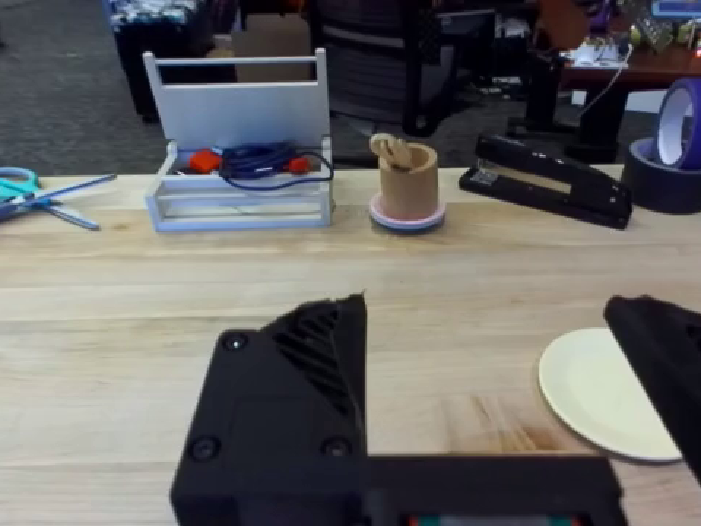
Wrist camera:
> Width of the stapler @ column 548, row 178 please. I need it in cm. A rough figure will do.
approximately 6 centimetres
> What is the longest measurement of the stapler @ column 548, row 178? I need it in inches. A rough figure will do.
approximately 7 inches
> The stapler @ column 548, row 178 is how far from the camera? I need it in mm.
approximately 562 millimetres
